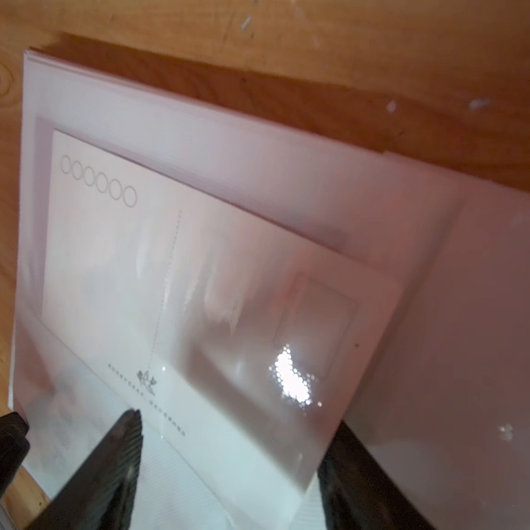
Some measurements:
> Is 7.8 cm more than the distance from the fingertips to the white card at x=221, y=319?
Yes.
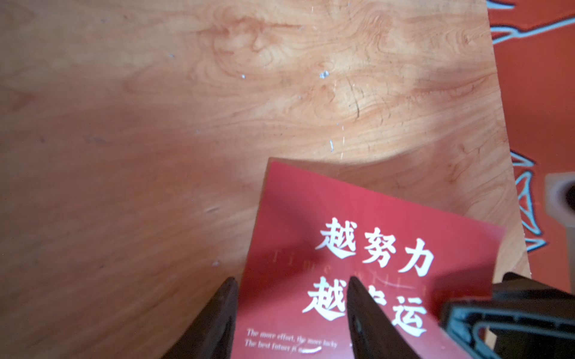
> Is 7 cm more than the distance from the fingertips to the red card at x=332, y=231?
Yes.
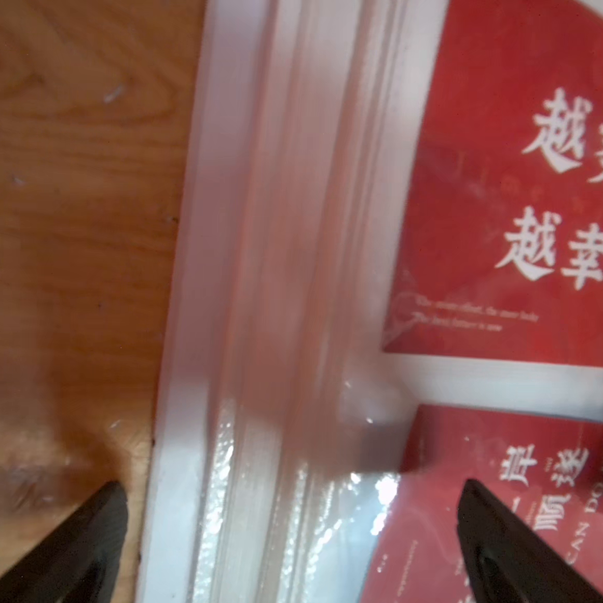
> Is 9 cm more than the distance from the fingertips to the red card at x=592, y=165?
No.
